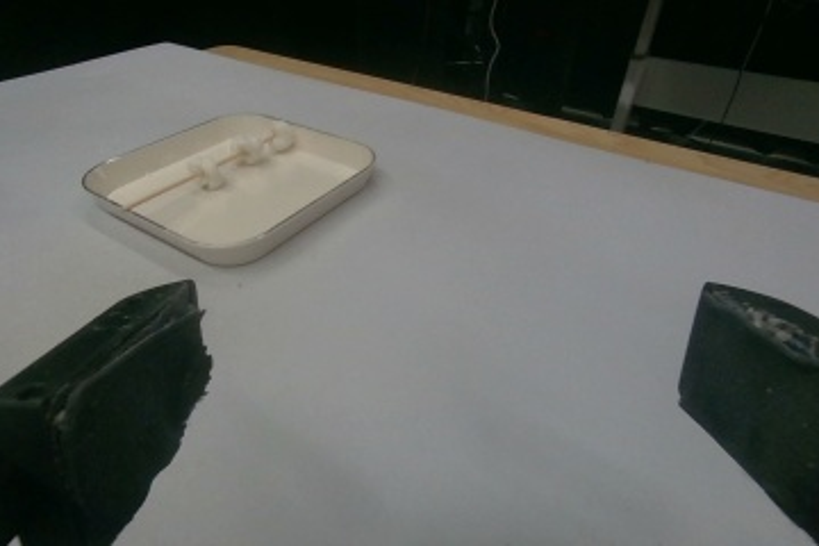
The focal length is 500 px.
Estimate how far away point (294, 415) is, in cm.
19.6
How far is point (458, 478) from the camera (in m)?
0.176
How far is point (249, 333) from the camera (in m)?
0.231
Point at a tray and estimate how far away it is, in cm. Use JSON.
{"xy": [296, 217], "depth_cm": 28.1}
